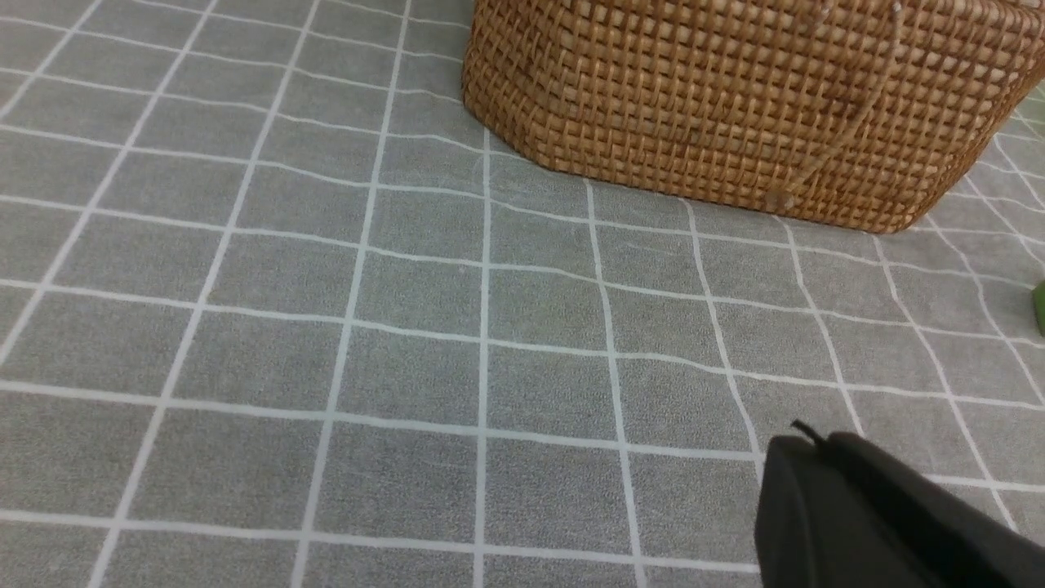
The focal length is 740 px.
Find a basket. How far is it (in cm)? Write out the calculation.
Location: (735, 99)
Edges: (475, 116), (1008, 116)
Apparent size = 1008 − 475 = 533 px
True size ≈ 25.0 cm
Depth = focal length × true size / apparent size = 740 × 25.0 / 533 = 34.7 cm
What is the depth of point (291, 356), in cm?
25.4
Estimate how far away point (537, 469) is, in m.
0.25
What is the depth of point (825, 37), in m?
0.31
